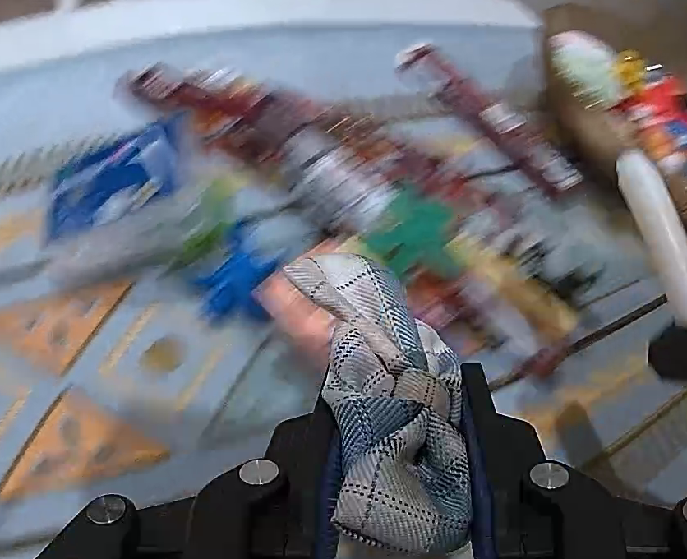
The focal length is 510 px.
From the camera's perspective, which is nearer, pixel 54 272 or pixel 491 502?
pixel 491 502

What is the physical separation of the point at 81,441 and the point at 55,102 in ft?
0.742

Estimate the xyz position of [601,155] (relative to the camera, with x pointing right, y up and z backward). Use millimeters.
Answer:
(174, 83, -305)

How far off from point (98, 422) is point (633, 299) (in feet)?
1.011

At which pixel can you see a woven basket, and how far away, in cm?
(572, 108), 30.8 cm

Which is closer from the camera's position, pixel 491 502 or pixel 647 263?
pixel 491 502

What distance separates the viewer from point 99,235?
20.2cm

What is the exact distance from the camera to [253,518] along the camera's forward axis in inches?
2.93

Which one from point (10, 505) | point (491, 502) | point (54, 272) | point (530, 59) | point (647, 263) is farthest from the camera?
point (530, 59)

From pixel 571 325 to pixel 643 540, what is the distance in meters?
0.201

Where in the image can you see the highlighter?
(663,237)

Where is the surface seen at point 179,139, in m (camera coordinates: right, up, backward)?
(-0.076, 0.063, -0.218)

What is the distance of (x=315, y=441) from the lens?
9.4 cm

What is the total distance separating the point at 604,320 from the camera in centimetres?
27.2

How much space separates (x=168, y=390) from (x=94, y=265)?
0.065m

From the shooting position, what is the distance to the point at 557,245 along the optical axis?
0.979 feet

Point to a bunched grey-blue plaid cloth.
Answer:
(386, 367)

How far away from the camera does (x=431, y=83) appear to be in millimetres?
358

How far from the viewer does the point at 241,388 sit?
0.707 feet

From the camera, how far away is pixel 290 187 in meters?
0.273
